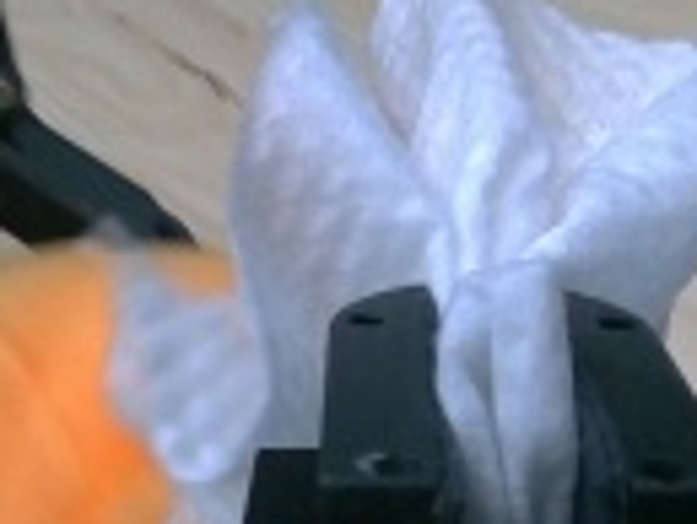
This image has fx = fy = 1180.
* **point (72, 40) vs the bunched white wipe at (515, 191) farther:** Point (72, 40).
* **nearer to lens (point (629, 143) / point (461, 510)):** Point (461, 510).
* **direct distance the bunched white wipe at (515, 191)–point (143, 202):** 89 millimetres.
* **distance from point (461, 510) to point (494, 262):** 26 millimetres.
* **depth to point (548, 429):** 86 millimetres.
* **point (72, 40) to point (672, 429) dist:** 411 millimetres.
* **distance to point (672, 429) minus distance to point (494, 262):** -25 millimetres.
